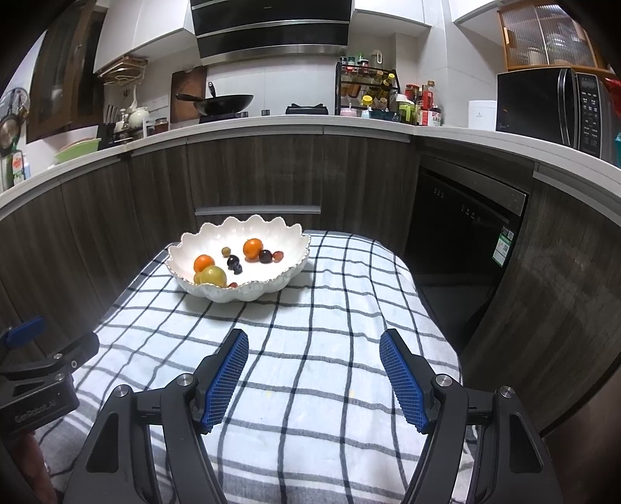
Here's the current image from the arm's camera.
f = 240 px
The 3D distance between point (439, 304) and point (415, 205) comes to 43.2 cm.
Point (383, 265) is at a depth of 49.5 cm.
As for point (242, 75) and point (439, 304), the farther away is point (242, 75).
